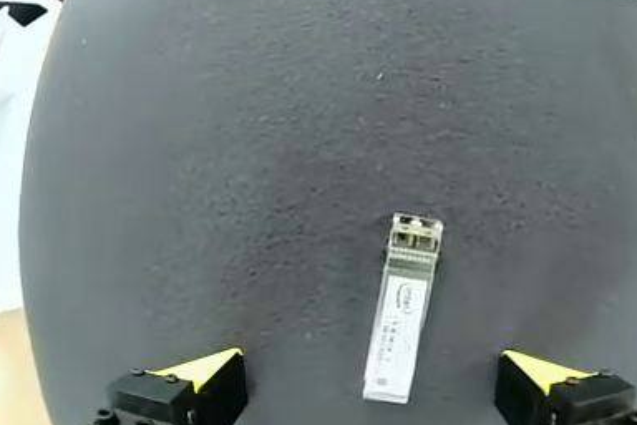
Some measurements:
The real width of the optical module is roughly 1.5 cm.
